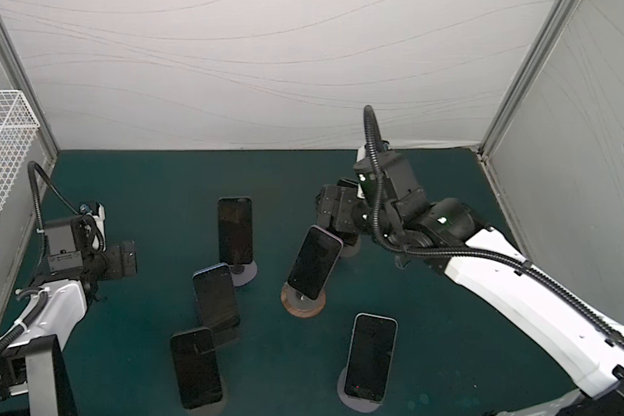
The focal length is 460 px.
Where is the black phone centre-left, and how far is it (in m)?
(215, 292), 0.822 m
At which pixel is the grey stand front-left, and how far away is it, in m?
(205, 412), 0.807 m
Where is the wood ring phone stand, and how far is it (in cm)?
(298, 305), 95.0 cm
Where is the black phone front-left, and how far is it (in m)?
(193, 354), 0.750 m
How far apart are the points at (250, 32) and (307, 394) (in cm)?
75.1
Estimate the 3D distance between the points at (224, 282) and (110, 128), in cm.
61.2
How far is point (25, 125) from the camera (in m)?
0.78
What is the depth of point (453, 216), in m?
0.54
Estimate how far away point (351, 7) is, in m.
0.97
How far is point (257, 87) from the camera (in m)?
1.13
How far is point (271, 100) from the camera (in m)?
1.17
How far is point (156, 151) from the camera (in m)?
1.24
